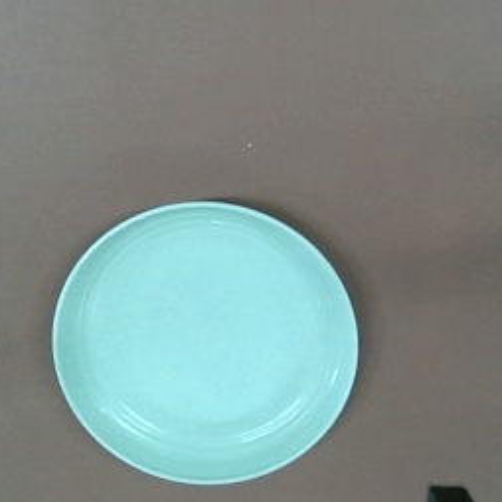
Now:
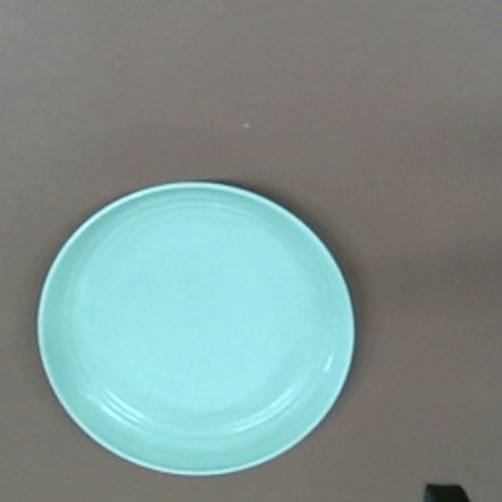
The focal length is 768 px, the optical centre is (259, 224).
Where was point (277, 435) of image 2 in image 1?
[286, 444]
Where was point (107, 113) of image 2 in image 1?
[114, 136]
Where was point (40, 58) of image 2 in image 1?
[48, 84]
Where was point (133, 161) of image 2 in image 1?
[140, 181]
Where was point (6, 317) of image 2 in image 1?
[22, 333]
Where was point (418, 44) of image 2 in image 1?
[414, 62]
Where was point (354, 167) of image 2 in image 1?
[355, 182]
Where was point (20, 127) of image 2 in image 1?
[31, 151]
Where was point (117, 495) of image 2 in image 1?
out of view
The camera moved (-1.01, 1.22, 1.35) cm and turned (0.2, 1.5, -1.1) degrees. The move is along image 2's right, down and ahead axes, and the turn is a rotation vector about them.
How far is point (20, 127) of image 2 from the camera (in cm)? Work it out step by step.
Match in image 1: (31, 151)
Lens distortion: small
Corrected for the turn = (31, 151) rotated by (-0.2, -1.5, 1.1) degrees = (10, 149)
Shift in y = 149 - 127 = 22 px
Pixels from centre = 149 - 224 = -75 px
Depth = (focal length · move down - pixels from centre · move ahead) / shift = (768 · 1.22 - (-75) · 1.35) / 22 = (936.96 - (-101.25)) / 22 = 1038.21 / 22 = 47.2 cm
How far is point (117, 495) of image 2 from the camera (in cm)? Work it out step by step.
Match in image 1: out of view, so can't triangulate
Estimated depth ≈ 54.2 cm
